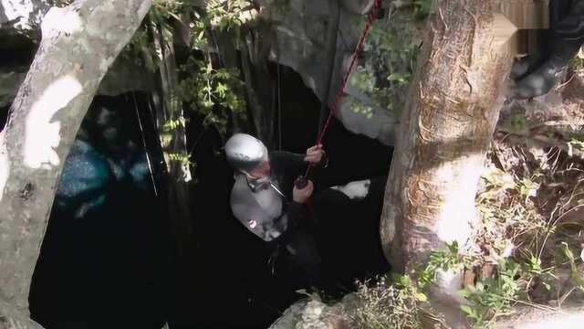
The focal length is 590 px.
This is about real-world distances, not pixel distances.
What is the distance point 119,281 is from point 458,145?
13.4ft

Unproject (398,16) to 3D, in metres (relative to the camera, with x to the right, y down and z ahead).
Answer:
(0.58, -0.80, 3.21)

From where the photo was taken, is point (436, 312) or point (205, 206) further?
point (205, 206)

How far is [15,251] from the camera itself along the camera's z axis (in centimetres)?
240

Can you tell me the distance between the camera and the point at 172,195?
206 inches

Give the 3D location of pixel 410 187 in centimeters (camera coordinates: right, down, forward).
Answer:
(51, 10, 255)

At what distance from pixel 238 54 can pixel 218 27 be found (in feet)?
1.15

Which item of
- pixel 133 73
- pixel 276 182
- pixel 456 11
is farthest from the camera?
pixel 133 73

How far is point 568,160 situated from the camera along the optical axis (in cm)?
309

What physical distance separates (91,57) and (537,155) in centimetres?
229

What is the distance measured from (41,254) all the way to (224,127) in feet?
7.48

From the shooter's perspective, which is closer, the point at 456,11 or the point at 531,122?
the point at 456,11

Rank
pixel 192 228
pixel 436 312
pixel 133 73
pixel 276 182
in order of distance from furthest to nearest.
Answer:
pixel 192 228 → pixel 133 73 → pixel 276 182 → pixel 436 312

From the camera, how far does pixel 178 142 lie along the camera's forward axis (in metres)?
4.79

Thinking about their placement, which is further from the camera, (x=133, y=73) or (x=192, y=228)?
(x=192, y=228)

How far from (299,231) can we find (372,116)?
89cm

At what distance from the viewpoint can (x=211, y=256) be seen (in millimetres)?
5633

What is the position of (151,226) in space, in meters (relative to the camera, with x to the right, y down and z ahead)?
(-1.33, 0.58, 5.60)

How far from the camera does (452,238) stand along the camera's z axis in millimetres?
2684

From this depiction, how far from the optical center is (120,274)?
555 centimetres

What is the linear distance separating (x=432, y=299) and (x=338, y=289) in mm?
1329

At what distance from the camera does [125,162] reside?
533 cm

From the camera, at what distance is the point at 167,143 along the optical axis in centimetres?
480
